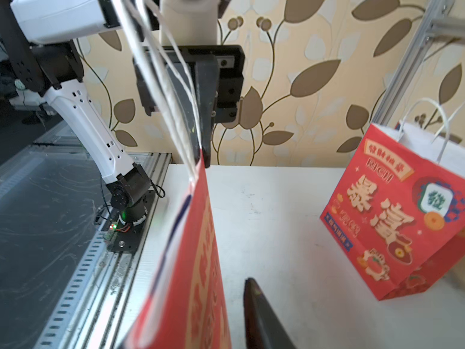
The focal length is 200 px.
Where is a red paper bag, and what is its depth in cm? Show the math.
Pixel: (405, 216)
Edges: (366, 283), (438, 165)
Size in the image = √((438 − 366)² + (283 − 165)²) = 138 px
Actual size ≈ 25.5 cm
Distance = focal length × actual size ÷ size in the image = 200 × 25.5 ÷ 138 = 37.0 cm
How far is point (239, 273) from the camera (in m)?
0.444
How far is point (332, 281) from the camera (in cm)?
43.1
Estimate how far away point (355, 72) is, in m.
0.615
